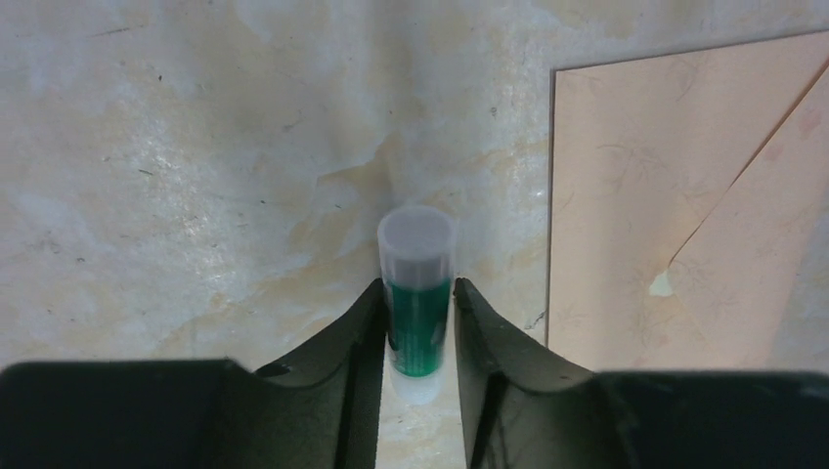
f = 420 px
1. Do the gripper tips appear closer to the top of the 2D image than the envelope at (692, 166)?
No.
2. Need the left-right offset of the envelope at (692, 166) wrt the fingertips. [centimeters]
Approximately 9.7 cm to the right.
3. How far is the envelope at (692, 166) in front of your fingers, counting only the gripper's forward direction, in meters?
Approx. 0.034 m.
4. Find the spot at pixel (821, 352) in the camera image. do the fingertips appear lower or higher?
In the camera image, the fingertips appear higher than the spot at pixel (821, 352).
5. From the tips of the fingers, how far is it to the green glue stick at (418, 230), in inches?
About 1.7 in from the green glue stick at (418, 230).
